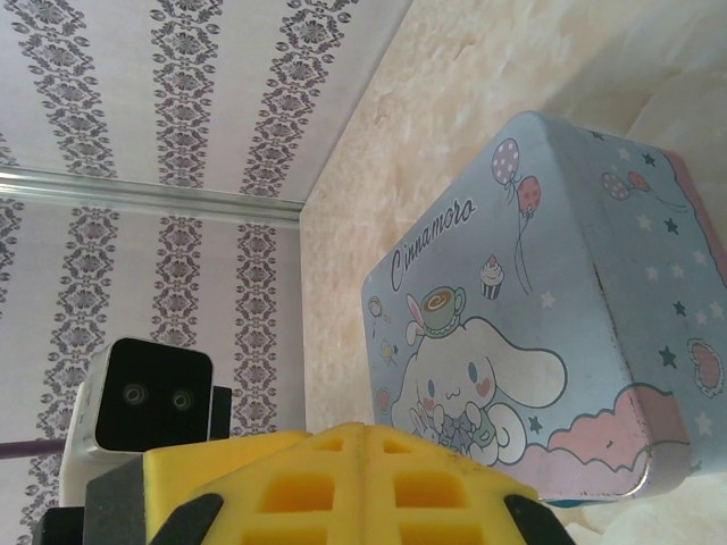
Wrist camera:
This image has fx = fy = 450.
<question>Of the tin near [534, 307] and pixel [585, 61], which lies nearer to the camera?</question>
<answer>tin near [534, 307]</answer>
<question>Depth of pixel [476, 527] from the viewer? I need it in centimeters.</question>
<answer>5.8</answer>
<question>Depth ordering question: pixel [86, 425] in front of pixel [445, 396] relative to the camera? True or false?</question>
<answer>True.</answer>
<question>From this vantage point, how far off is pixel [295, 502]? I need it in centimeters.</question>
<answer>7.3</answer>
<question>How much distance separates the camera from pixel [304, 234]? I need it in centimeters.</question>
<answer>76.5</answer>
